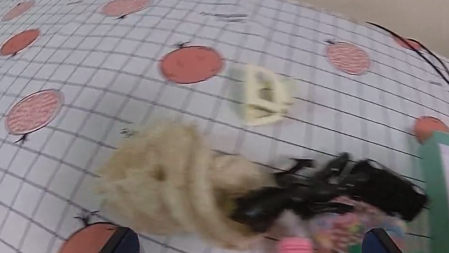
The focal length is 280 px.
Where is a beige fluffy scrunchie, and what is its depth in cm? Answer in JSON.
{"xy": [161, 181], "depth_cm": 17.0}
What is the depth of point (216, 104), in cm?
25.5
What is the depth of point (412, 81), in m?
0.33
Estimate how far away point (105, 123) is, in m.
0.23
